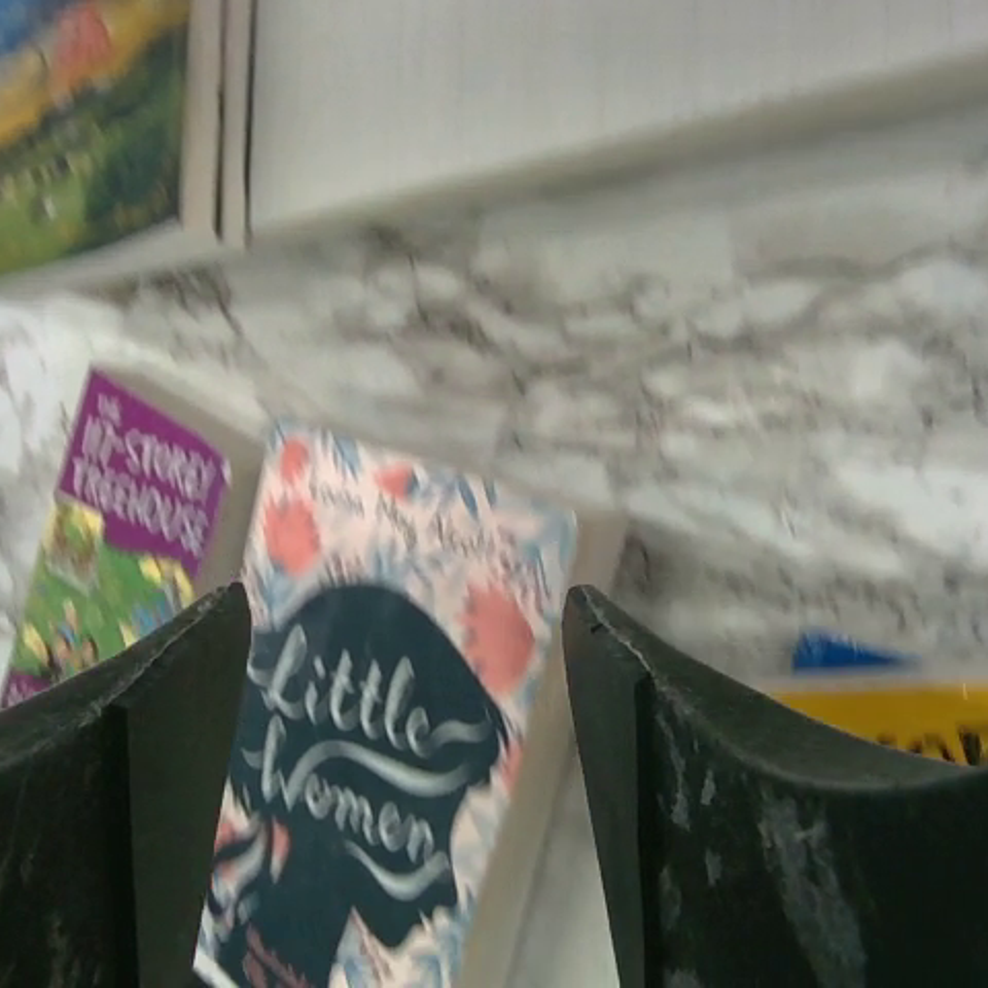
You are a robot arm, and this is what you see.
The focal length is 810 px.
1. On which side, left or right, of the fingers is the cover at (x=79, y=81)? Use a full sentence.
From the hand's current position, the cover at (x=79, y=81) is to the left.
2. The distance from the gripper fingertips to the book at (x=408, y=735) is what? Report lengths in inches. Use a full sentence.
The separation between the fingertips and the book at (x=408, y=735) measures 4.2in.
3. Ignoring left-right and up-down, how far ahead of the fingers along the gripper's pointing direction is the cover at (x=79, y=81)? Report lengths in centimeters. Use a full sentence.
Only counting the approach direction, the cover at (x=79, y=81) is forward of the fingertip plane by 21.2cm.
